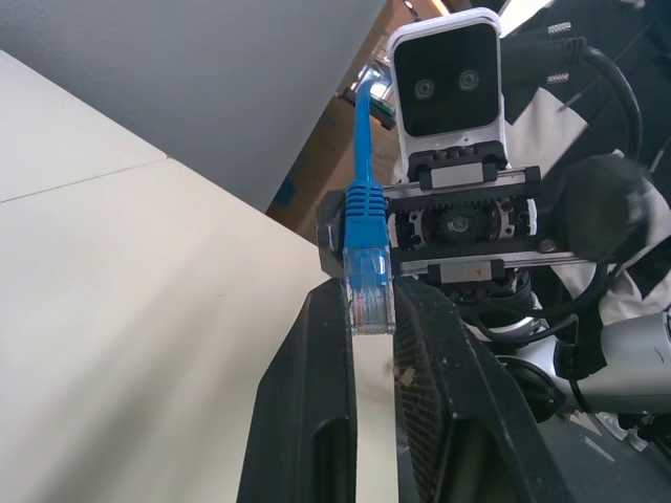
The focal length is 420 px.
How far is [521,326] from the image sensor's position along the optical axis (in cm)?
30.3

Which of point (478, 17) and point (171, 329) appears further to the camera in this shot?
point (171, 329)

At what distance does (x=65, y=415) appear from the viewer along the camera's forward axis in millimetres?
226

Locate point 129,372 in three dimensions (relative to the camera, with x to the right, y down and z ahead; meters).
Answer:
(-0.136, 0.079, 0.271)

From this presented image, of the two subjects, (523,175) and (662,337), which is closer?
(523,175)

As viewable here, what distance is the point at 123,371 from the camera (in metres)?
0.269

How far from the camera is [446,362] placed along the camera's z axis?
0.066 m

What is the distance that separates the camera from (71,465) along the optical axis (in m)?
0.207

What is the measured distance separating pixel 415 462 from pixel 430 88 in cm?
14.1

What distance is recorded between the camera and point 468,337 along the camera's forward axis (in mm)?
71

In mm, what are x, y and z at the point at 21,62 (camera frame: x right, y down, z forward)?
(-439, -267, 570)

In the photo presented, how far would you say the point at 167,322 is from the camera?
0.325m

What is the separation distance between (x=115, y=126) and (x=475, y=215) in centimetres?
56.0

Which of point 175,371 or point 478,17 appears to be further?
point 175,371

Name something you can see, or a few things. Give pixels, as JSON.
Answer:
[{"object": "blue cable", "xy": [367, 211]}]

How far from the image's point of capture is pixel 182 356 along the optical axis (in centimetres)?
30.6

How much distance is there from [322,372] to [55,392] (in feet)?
0.779
